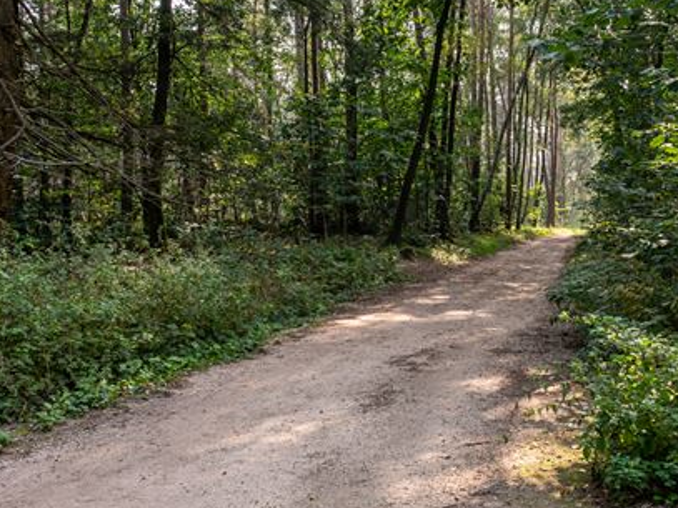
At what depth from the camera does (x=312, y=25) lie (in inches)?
456

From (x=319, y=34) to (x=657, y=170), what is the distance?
692 cm

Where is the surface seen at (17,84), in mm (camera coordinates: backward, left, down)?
(-9609, 4667, -2496)

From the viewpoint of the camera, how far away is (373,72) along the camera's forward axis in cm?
1688

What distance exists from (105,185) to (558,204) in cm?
5584

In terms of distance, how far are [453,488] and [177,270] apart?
582cm

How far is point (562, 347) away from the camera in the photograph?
7.84m

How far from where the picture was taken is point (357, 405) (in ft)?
20.0

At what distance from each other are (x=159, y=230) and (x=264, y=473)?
34.1ft

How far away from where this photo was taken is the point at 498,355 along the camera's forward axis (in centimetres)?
762

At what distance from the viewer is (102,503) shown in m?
4.41

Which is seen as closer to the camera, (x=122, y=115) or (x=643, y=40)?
(x=643, y=40)

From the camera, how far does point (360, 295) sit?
1298 centimetres

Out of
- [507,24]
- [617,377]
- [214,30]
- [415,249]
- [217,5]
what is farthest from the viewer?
[507,24]

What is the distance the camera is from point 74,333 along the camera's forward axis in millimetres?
7097

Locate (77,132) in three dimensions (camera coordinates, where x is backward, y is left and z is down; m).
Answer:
(-9.80, 3.90, -1.84)

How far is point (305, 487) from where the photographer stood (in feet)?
14.5

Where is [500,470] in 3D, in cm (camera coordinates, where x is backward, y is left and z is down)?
(-447, -119, 159)

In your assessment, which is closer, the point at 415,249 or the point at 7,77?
the point at 7,77

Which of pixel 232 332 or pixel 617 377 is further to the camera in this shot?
pixel 232 332

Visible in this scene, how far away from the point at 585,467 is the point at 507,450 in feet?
2.11

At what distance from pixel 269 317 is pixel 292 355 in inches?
77.0

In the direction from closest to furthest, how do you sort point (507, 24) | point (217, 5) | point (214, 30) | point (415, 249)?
point (217, 5), point (214, 30), point (415, 249), point (507, 24)
